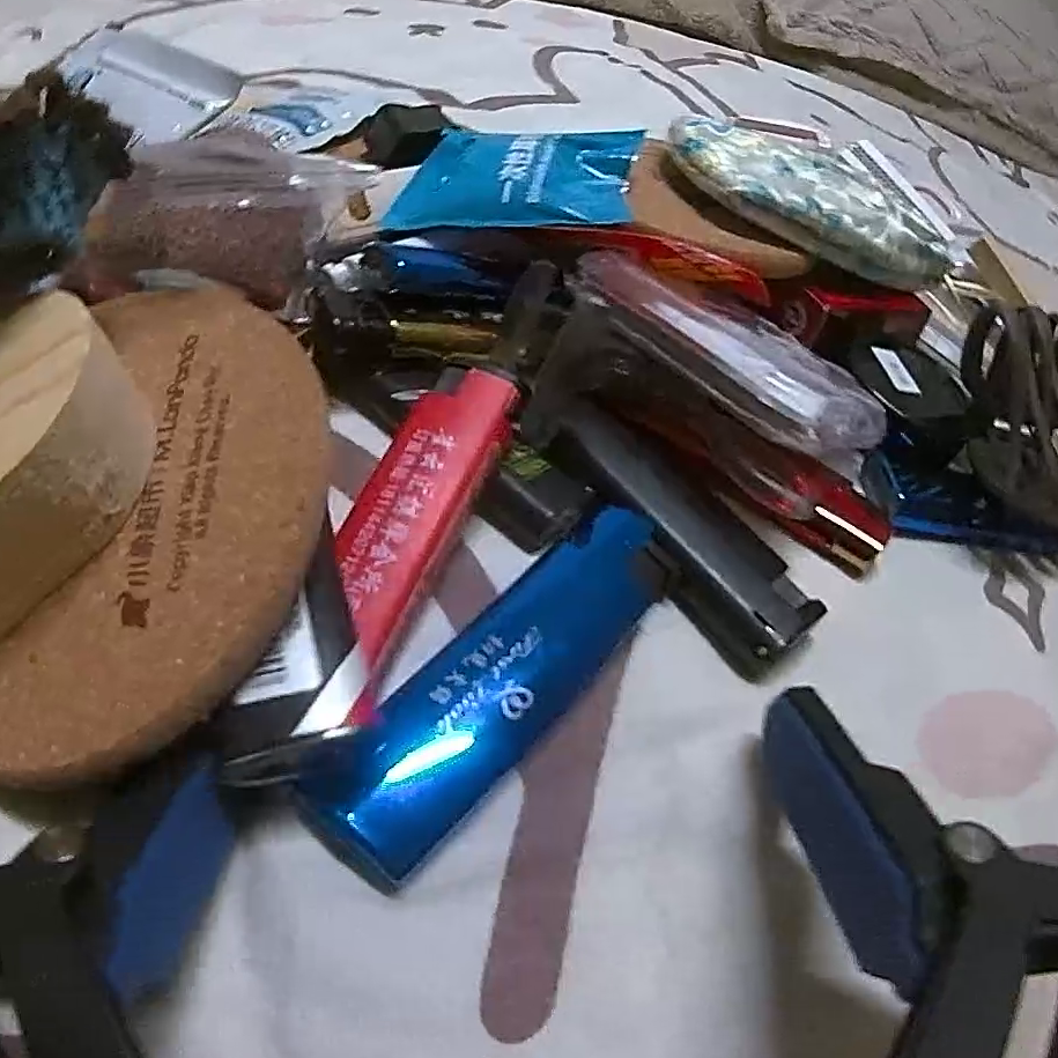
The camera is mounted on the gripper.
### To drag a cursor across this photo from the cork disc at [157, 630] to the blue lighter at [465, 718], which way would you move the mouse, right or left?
right

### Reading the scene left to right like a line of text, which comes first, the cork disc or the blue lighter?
the cork disc

